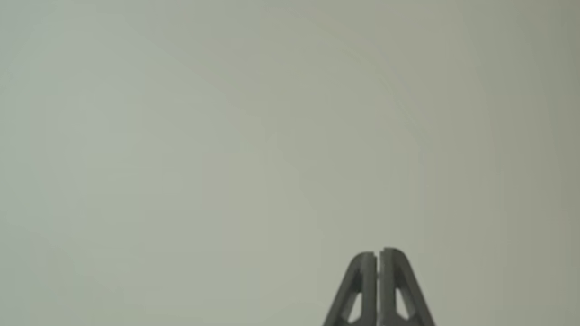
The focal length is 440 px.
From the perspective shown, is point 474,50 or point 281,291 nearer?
point 474,50

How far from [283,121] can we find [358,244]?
0.754 feet

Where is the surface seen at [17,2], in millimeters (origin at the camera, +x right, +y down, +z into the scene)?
(-367, -216, 709)

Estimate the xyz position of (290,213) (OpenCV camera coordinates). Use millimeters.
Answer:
(0, 82, 725)

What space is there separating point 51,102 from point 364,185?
0.477 meters

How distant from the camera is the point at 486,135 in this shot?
0.648 m

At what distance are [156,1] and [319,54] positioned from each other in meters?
0.231

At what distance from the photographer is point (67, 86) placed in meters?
0.727

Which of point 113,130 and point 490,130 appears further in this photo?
point 113,130

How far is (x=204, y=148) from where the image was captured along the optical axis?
720 millimetres

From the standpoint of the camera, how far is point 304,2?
2.137ft

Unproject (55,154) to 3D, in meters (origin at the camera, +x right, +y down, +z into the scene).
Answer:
(-0.353, -0.008, 0.756)

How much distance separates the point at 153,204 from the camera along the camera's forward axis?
755 mm

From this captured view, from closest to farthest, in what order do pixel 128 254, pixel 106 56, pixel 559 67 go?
1. pixel 559 67
2. pixel 106 56
3. pixel 128 254

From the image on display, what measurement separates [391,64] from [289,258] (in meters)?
0.350

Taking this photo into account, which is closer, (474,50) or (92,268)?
(474,50)

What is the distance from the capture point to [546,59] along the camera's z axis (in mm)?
611

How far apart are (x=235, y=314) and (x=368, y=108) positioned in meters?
0.426

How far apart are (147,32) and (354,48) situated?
0.290m

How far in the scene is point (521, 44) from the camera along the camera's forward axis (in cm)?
61.3

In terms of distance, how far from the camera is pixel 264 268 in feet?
2.473

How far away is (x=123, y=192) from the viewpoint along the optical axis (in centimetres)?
75.6

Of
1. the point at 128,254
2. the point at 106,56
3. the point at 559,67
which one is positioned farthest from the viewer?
the point at 128,254
